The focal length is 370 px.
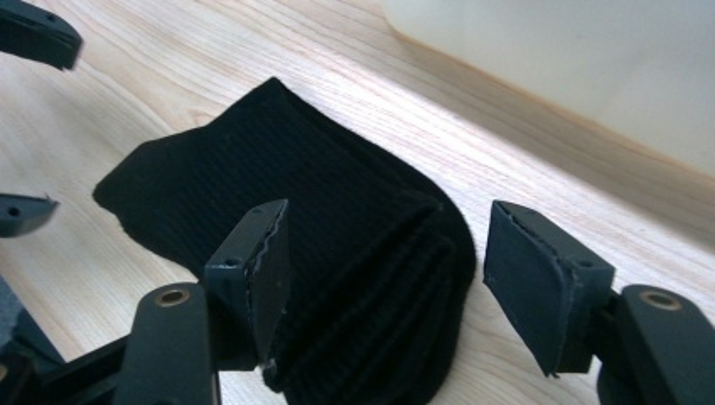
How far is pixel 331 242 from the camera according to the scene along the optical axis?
13.7 centimetres

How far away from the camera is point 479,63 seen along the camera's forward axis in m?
0.151

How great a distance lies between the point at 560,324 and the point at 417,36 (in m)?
0.135

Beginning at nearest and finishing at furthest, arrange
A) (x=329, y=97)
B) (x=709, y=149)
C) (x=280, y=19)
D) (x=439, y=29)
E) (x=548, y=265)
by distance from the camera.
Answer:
1. (x=548, y=265)
2. (x=709, y=149)
3. (x=439, y=29)
4. (x=329, y=97)
5. (x=280, y=19)

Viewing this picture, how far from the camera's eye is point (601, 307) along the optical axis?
0.220 ft

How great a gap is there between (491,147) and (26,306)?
0.768ft

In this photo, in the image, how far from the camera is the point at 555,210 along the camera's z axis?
13.6 centimetres

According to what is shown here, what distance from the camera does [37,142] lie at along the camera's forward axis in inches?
8.42

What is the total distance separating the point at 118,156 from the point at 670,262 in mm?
250

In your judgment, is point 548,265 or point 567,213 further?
point 567,213

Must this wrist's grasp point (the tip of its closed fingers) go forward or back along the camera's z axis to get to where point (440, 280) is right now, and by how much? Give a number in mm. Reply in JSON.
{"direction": "forward", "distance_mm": 19}

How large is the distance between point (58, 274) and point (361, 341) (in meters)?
0.161

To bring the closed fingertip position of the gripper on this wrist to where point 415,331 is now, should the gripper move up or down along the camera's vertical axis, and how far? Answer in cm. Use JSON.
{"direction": "down", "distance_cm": 3.7}

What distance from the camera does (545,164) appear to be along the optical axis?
0.142 m

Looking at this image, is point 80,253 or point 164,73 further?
point 164,73

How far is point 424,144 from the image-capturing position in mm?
156

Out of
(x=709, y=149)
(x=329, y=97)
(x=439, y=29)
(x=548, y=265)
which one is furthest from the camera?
(x=329, y=97)

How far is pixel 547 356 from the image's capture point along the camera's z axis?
0.074 metres

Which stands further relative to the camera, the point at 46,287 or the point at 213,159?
the point at 46,287

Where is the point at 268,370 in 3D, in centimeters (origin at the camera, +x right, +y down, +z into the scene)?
(-3.2, 6.1, 13.3)

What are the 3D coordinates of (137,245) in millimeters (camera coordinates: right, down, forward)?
(-106, 20, 176)

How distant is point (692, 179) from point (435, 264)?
9.5 centimetres

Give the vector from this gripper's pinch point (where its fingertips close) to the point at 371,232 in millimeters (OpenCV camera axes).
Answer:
(-3, 2, 25)

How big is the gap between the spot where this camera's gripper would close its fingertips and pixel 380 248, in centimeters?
2.4

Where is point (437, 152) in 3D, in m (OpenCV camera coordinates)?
(0.034, -0.021, 0.154)

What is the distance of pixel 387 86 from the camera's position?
168 mm

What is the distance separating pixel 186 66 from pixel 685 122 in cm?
22.2
